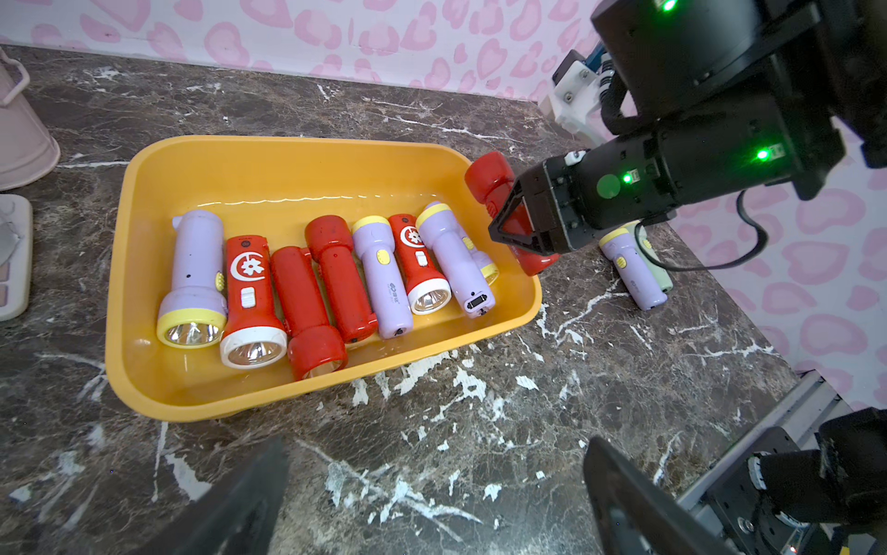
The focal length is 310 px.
Q1. In a straight line, how far is the yellow tray at (288, 144) from the fingertips? Answer in centimetres.
A1. 32.9

Q2. How far is the red flashlight at (488, 181) displaced sideways from the gripper fingers? Answer in centimetres. Count right as positive.
A2. +5.4

Q3. Measured only along the gripper's pointing direction, how far away from the fingertips is the red flashlight at (488, 181)? Answer in centimetres.
A3. 25.4

